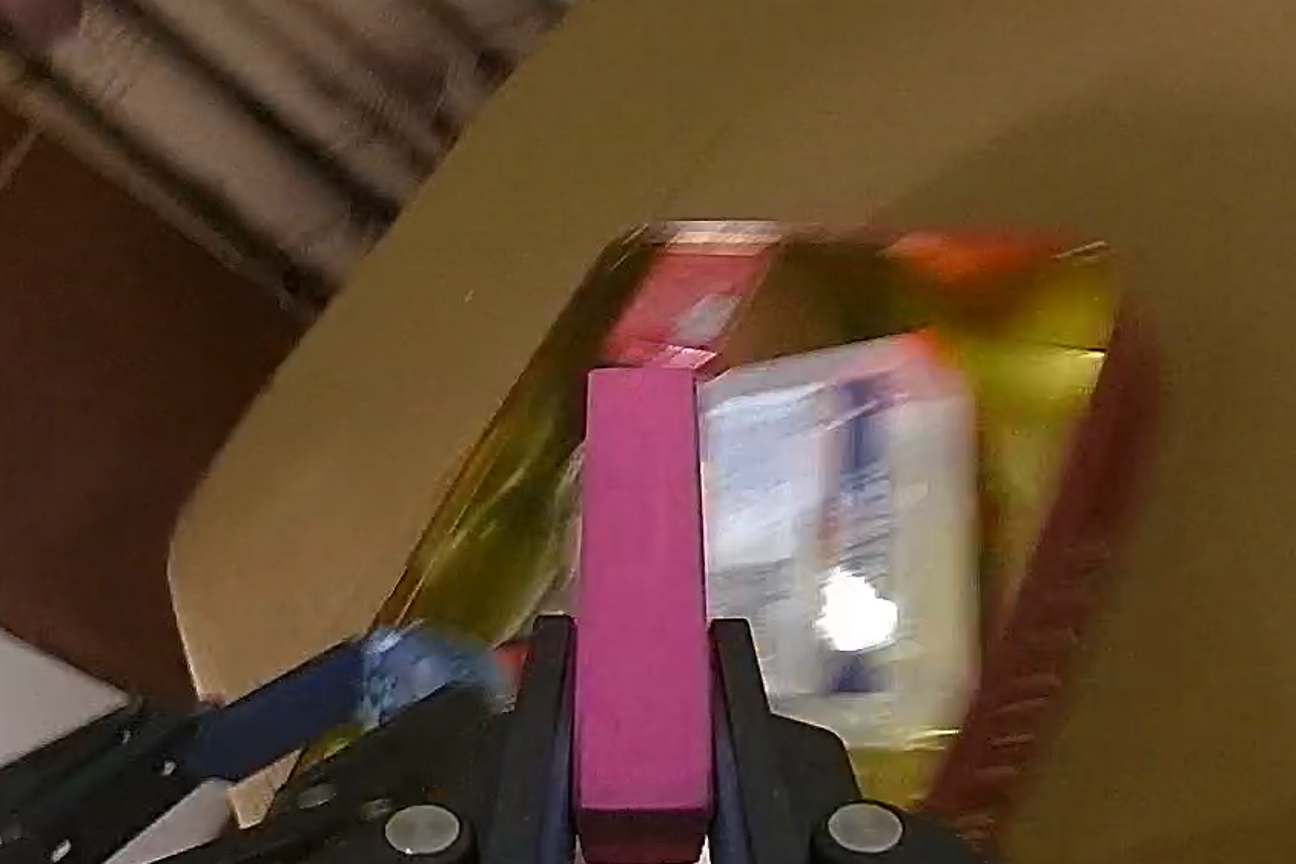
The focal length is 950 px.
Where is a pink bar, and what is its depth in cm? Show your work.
Pixel: (639, 565)
Opposite edges: (576, 616), (705, 616)
Size in the image = 705 − 576 = 129 px
True size ≈ 1.5 cm
Depth = focal length × true size ÷ size in the image = 950 × 1.5 ÷ 129 = 11.0 cm
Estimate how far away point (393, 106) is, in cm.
97.4
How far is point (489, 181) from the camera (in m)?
0.571
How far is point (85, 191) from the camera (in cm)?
88.9
